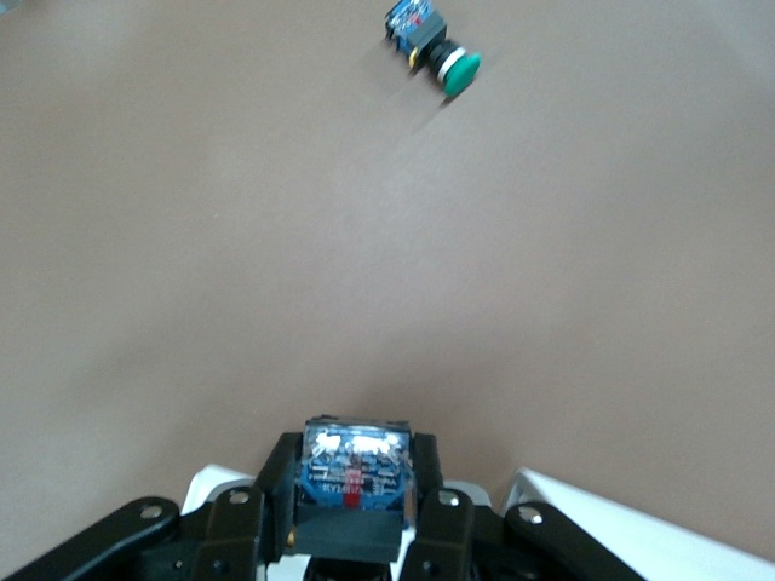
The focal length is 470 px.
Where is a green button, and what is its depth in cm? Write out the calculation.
Location: (458, 78)
Edge pixels: (444, 90), (480, 55)
Size in the image = sqrt((480 - 444)^2 + (90 - 55)^2) = 50 px
Real size: about 3.8 cm
Depth = focal length * real size / size in the image = 470 * 3.8 / 50 = 35.7 cm
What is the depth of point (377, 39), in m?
0.393
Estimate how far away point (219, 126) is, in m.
0.389
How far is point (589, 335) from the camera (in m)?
0.397
